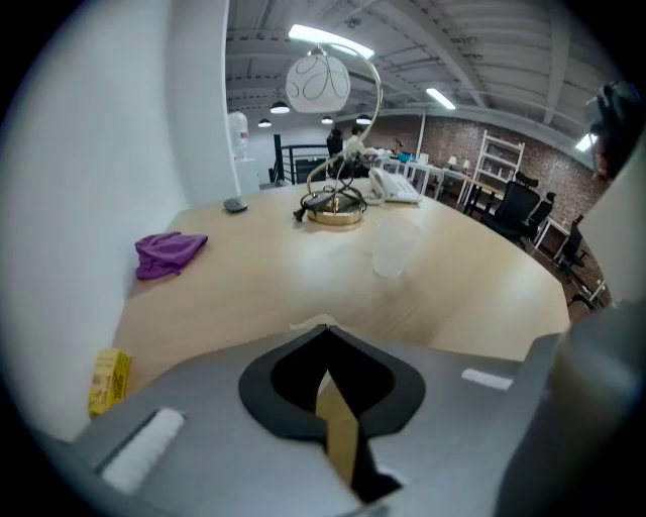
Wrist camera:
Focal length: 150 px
> Depth reading at pixel (366, 331) (cm)?
About 15.9 centimeters.
> Where along the depth axis is pixel (372, 217), counting from the camera (cm)?
About 39.2 centimeters.
> Do you think pixel (388, 204) or pixel (449, 201) is closer to the camera?
Pixel (388, 204).
> Between pixel (330, 283) and pixel (382, 156), how far is it (cm)?
About 316.6 centimeters.
> Distance from camera: which is greater, pixel (382, 156) or pixel (277, 297)?
Pixel (382, 156).
